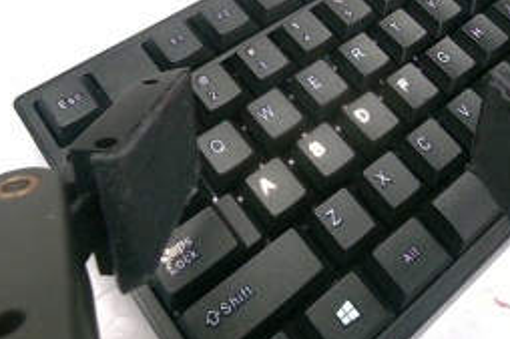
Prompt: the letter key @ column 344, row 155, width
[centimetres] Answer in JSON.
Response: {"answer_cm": 1.6}

